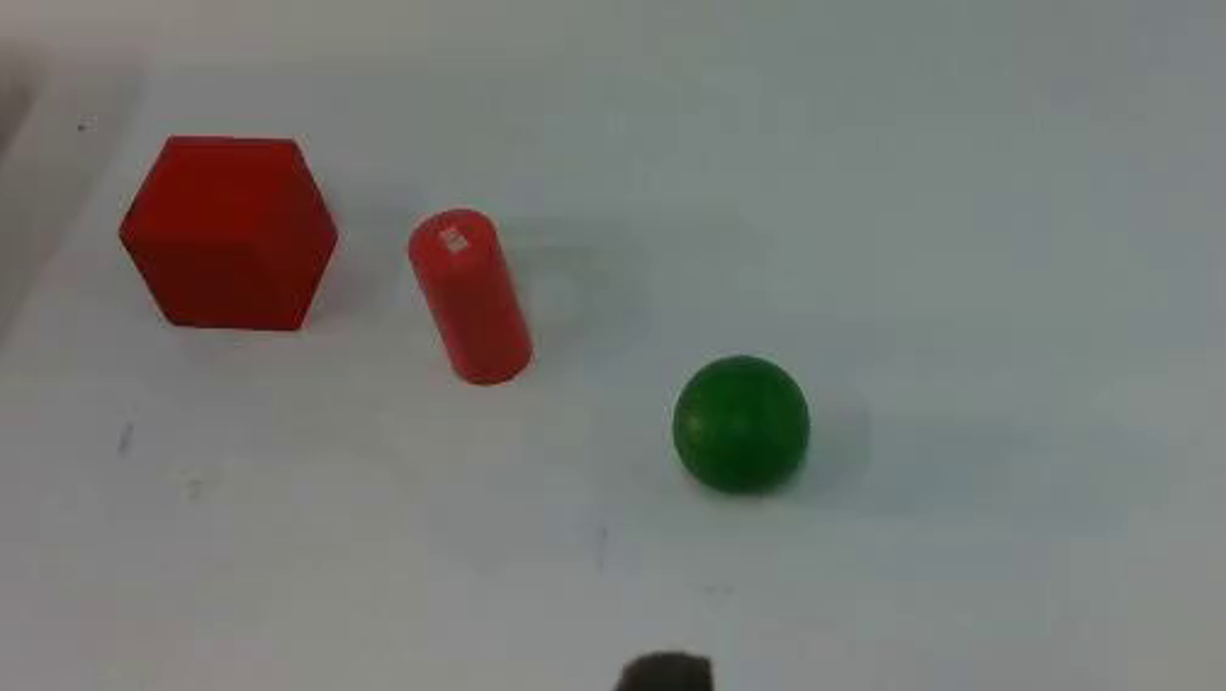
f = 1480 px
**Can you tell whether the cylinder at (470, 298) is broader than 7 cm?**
nope

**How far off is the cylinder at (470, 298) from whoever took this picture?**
The camera is 0.480 m from the cylinder at (470, 298).

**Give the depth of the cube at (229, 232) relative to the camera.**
Looks like 0.501 m.

